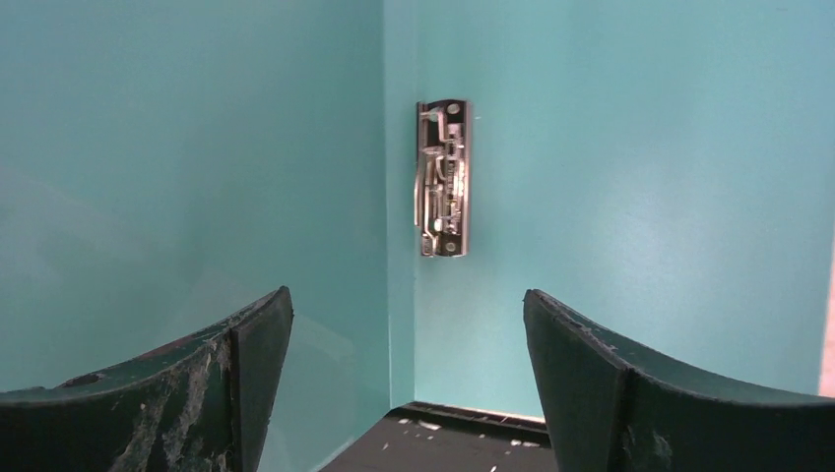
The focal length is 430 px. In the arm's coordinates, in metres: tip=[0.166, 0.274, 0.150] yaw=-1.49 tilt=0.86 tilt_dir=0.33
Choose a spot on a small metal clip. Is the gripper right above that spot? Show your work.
Small metal clip: pixel (444, 178)
Spot straight below the gripper: (467, 260)
Gap right in the picture ~ -0.013 m
Gap up in the picture ~ 0.052 m
Picture right, in the arm's axes = (cos(yaw), sin(yaw)) = (cos(-1.49), sin(-1.49)) = (0.081, -0.997)
Picture up, in the arm's axes = (-sin(yaw), cos(yaw)) = (0.997, 0.081)
Move = gap right * picture right + gap up * picture up = -0.013 * (0.081, -0.997) + 0.052 * (0.997, 0.081) = (0.051, 0.017) m
New position = tip + move = (0.166, 0.274) + (0.051, 0.017) = (0.217, 0.291) m
Distance to move = sqrt(0.051**2 + 0.017**2) = 0.054 m
Lined up (within 0.02 m)? 0.054 >= 0.02, so no
